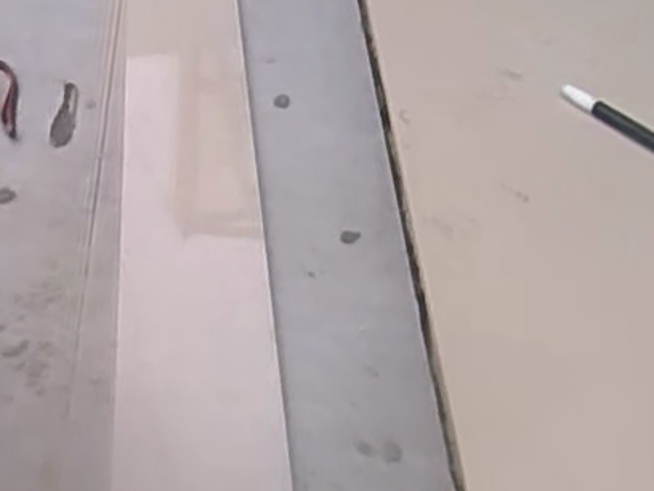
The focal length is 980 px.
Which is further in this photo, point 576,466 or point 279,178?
point 279,178

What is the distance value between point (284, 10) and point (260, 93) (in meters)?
0.103

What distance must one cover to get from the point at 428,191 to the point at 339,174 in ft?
0.548

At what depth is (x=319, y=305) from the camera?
60.2cm

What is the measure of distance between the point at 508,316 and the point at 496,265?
0.104 feet

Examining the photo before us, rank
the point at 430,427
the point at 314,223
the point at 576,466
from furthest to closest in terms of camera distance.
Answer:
the point at 314,223
the point at 430,427
the point at 576,466

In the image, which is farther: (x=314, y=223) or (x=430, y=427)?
(x=314, y=223)

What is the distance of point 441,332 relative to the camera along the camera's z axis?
460 mm

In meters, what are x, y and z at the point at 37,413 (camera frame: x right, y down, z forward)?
(-0.157, 0.090, 0.565)

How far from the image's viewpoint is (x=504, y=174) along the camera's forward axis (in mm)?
527

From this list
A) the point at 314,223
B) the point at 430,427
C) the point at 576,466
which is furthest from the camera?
the point at 314,223

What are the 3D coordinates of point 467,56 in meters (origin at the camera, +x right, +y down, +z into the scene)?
(0.087, -0.116, 0.592)

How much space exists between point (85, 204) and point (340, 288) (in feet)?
0.612

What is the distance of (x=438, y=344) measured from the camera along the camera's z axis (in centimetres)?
45.7

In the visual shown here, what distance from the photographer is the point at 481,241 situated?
494mm

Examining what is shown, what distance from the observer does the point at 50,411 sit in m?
0.566

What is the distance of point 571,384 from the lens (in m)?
0.441

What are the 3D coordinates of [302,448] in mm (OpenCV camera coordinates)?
(-12, 106, 537)

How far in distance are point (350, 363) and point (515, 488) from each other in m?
0.178

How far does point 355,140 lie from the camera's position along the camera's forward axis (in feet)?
2.276

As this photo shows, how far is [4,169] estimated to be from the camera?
0.691m

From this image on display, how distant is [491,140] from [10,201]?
330 mm
